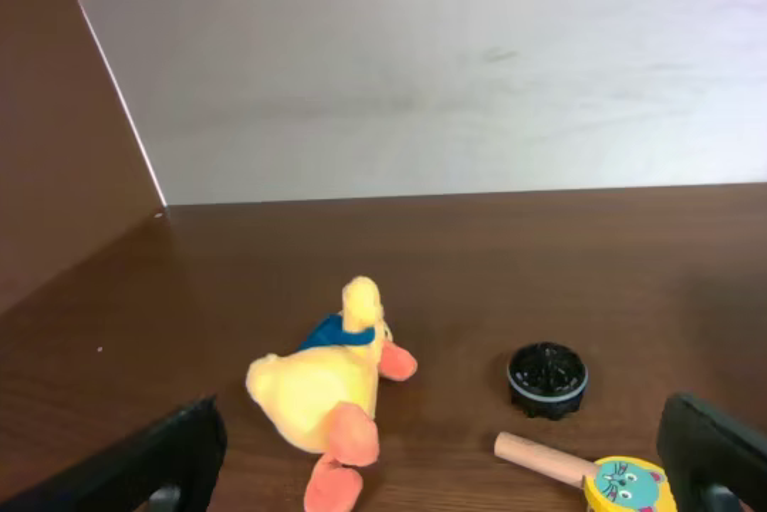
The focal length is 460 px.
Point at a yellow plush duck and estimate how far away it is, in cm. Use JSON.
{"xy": [311, 388], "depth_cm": 26.7}
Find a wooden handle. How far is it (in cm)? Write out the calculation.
Pixel: (561, 467)
Endpoints: (496, 443), (591, 477)
Size in pixels = √((591 − 496)² + (477 − 443)²) = 101 px
Physical size ≈ 5.6 cm
Distance = focal length × physical size ÷ size in pixels = 460 × 5.6 ÷ 101 = 25.5 cm
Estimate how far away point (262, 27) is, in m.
0.563
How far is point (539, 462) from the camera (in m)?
0.261
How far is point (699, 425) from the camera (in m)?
0.081
